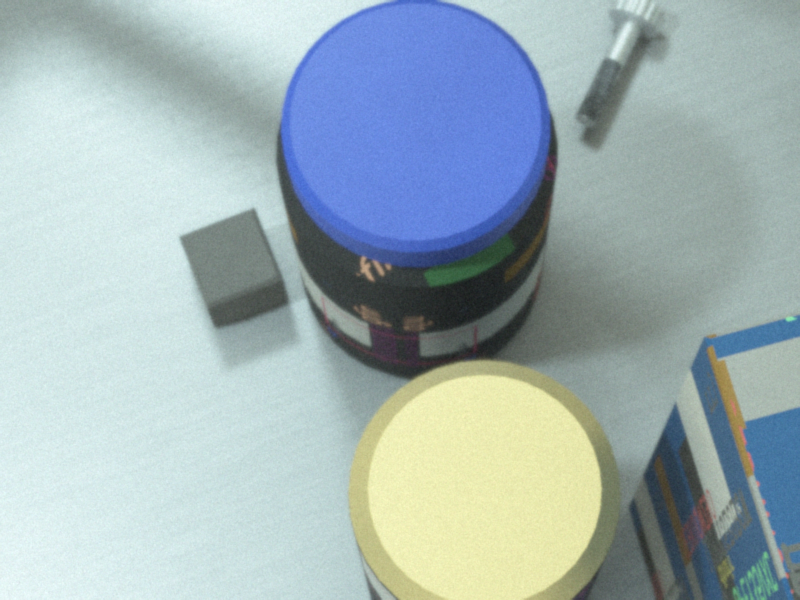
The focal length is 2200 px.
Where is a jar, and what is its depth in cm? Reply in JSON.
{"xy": [418, 184], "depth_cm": 46.4}
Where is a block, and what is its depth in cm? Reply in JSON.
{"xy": [234, 267], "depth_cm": 55.5}
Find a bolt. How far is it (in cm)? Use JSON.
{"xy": [619, 51], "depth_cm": 58.0}
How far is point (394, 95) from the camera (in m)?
0.469
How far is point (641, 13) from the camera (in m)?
0.578
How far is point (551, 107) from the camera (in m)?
0.587
